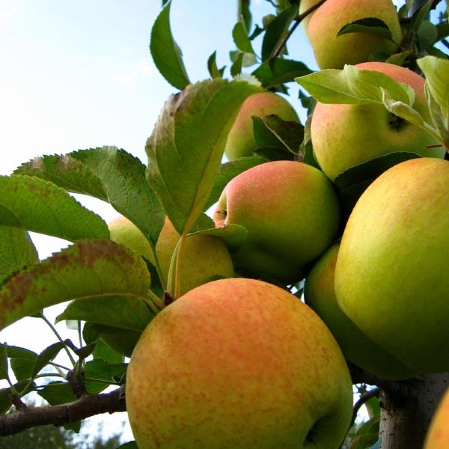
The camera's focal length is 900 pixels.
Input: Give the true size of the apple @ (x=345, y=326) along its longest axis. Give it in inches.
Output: about 2.8 in
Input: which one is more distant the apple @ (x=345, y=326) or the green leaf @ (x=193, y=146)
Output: the apple
